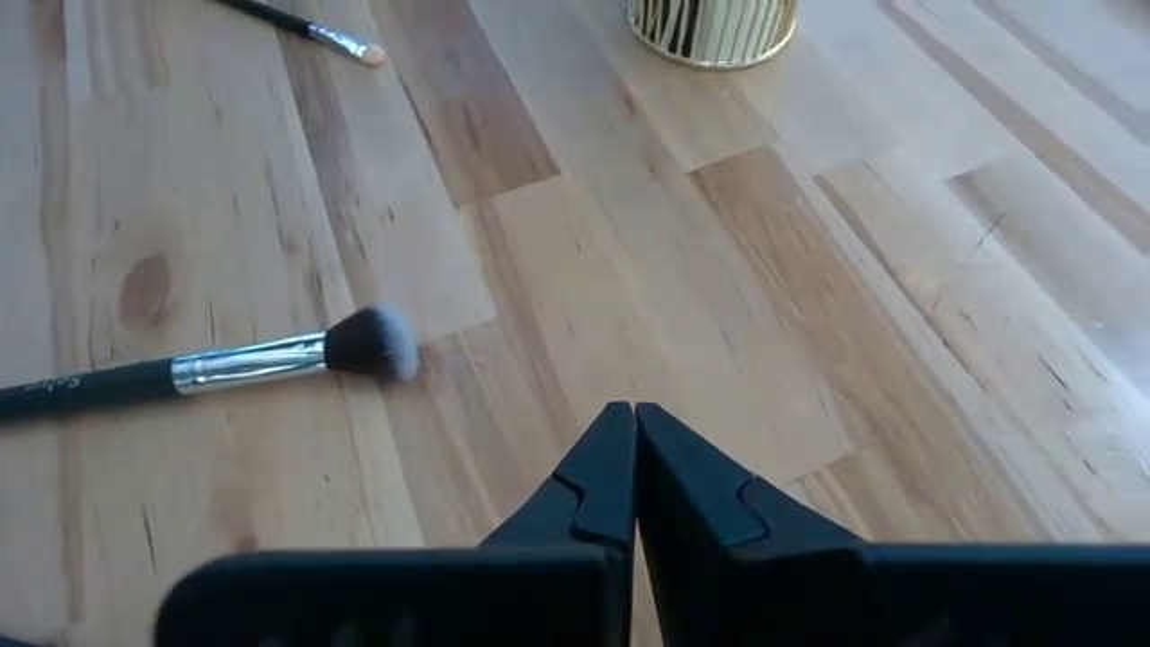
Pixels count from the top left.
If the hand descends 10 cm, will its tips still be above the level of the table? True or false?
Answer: False.
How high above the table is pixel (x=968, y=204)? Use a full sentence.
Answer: Relative to the table, the height of pixel (x=968, y=204) is 0.0 cm.
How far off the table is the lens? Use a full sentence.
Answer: The lens's height over the table is 17.0 cm.
